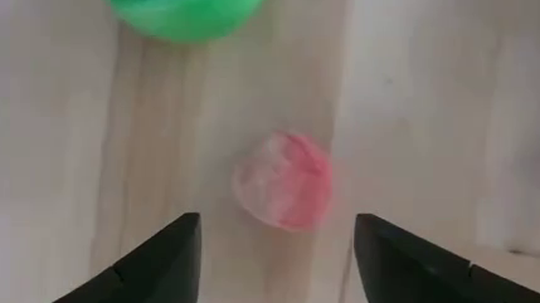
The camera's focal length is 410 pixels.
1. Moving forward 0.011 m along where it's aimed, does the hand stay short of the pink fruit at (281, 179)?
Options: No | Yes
Yes
